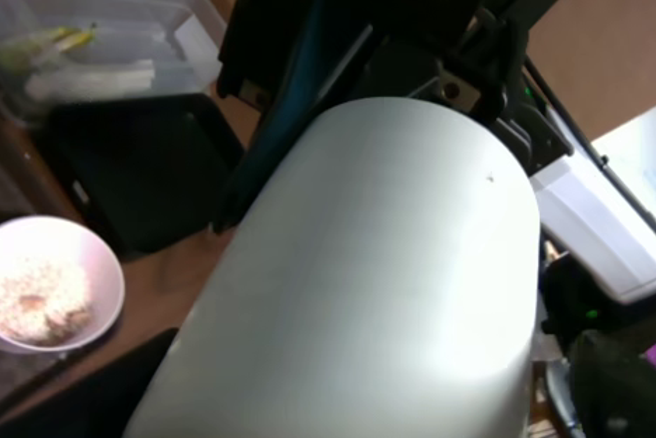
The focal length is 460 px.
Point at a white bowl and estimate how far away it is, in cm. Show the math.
Pixel: (51, 237)
Edges: (42, 216), (42, 351)
Apparent span = 351 - 216 = 135 px
Actual span ~ 11.6 cm
Distance from the camera = focal length * actual span / apparent span = 460 * 11.6 / 135 = 39.5 cm
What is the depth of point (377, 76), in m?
0.134
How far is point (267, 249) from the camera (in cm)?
8.6
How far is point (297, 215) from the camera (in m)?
0.090
